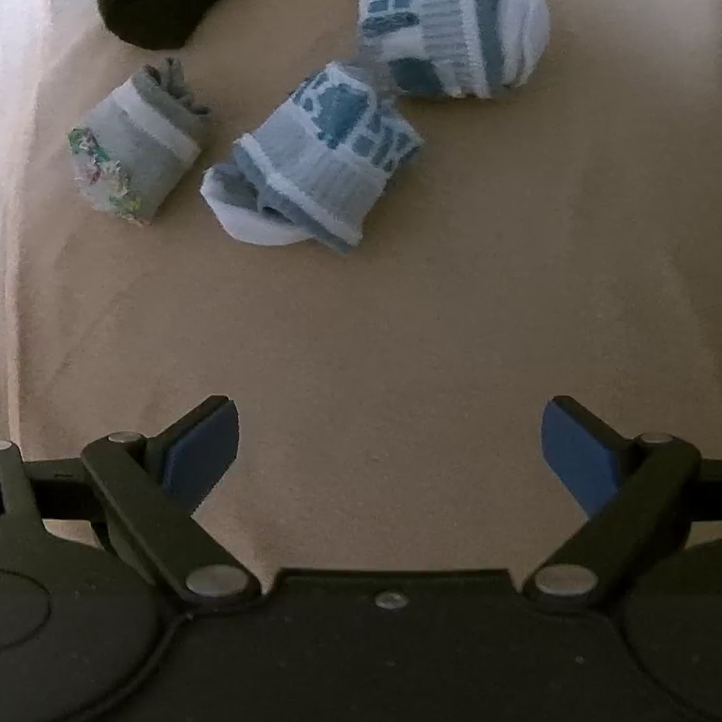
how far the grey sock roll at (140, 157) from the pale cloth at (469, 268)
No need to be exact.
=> Best guess: 137mm.
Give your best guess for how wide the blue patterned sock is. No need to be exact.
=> Around 51mm, I'd say.
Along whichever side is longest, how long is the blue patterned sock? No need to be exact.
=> Looks like 73mm.
